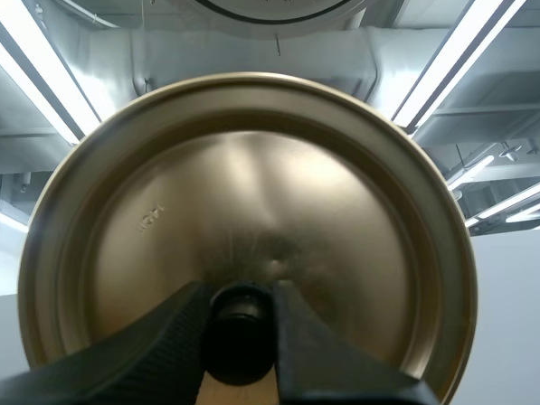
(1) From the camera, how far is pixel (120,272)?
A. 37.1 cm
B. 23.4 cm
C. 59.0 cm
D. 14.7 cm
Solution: D.
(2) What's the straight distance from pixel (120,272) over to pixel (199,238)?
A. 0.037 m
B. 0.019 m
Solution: A.
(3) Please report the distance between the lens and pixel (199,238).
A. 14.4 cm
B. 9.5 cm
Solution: A.
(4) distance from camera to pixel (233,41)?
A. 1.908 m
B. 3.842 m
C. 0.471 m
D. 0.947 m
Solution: A.
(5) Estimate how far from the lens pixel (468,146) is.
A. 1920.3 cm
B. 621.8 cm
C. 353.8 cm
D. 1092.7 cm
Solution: C.
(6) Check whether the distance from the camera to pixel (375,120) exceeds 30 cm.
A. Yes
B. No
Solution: B.
